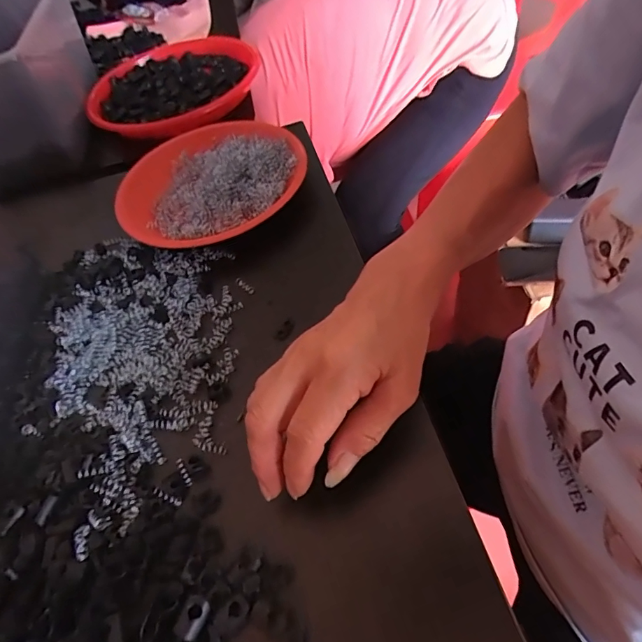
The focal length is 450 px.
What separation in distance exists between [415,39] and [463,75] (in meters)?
0.107

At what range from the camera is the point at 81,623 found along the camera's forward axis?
0.240 m

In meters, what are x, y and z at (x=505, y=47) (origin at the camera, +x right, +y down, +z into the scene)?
(0.338, -0.502, 0.818)

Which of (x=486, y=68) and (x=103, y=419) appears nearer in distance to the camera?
(x=103, y=419)

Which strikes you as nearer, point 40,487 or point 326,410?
point 326,410

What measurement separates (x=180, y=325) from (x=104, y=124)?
0.373 meters

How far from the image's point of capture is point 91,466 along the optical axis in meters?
0.303

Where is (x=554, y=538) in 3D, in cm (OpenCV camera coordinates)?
(17.0, 15.8, 32.5)

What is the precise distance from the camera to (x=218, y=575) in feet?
0.840

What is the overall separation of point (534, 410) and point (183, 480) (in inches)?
10.29

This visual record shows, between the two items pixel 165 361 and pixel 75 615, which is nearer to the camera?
pixel 75 615

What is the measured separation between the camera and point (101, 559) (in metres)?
0.268

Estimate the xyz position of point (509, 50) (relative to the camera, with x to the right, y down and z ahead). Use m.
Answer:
(0.349, -0.501, 0.828)

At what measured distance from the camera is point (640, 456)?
0.725 ft

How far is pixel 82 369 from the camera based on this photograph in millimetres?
360

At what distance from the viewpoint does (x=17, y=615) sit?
0.828ft

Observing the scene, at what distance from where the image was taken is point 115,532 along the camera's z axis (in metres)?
0.279

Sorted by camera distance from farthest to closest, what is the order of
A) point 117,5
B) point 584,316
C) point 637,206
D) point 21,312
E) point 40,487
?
point 117,5
point 21,312
point 40,487
point 584,316
point 637,206

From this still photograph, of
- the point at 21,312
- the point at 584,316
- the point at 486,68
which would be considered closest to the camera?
the point at 584,316

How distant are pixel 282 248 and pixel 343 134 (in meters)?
0.492

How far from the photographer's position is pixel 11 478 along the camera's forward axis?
0.307m

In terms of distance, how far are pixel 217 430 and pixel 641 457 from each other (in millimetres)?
250
